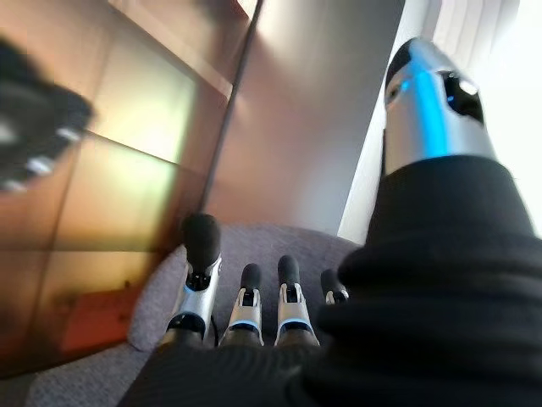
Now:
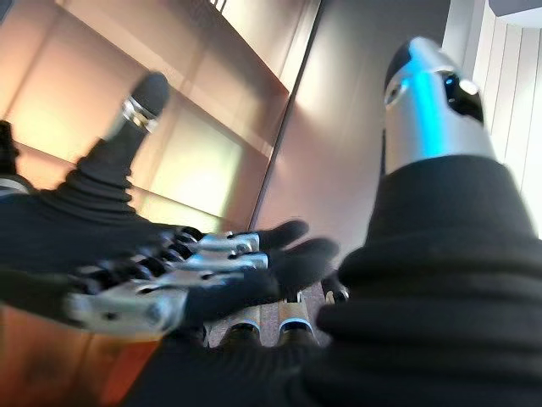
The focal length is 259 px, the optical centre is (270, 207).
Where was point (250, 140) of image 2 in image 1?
[204, 74]
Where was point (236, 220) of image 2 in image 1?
[194, 167]
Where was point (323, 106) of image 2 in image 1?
[286, 38]
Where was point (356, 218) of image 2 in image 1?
[316, 163]
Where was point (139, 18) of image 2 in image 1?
out of view
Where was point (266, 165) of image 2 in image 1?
[224, 106]
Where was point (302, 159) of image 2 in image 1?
[264, 100]
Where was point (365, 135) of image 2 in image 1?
[329, 73]
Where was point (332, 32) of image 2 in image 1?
out of view
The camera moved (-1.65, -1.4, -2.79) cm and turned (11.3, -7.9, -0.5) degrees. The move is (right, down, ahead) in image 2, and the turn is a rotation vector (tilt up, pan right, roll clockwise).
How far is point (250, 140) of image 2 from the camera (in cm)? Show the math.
In image 1: (204, 74)
Lens distortion: small
Corrected for the turn = (204, 74) rotated by (-11.3, 7.9, 0.5) degrees = (245, 135)
Parallax in x = 245 - 250 = -5 px, too small to triangulate
Depth ≈ 145.9 cm
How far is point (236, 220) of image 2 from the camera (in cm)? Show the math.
In image 1: (194, 167)
Lens distortion: small
Corrected for the turn = (194, 167) rotated by (-11.3, 7.9, 0.5) degrees = (232, 218)
Parallax in x = 232 - 236 = -4 px, too small to triangulate
Depth ≈ 142.0 cm
